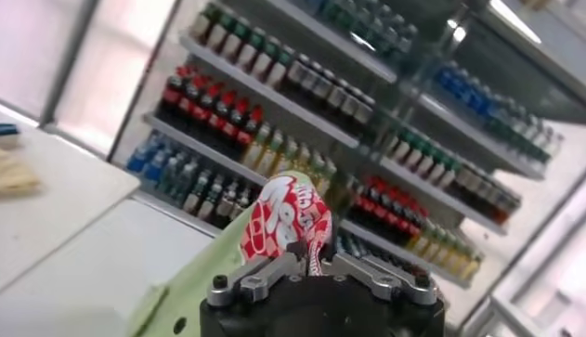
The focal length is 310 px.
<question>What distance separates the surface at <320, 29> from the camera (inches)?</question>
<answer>52 inches</answer>
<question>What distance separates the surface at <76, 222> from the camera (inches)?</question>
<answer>18 inches</answer>
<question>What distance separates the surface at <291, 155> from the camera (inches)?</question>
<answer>56 inches</answer>
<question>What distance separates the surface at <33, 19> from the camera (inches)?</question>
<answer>70 inches</answer>
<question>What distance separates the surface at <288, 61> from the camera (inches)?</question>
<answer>53 inches</answer>
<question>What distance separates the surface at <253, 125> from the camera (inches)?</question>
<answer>54 inches</answer>
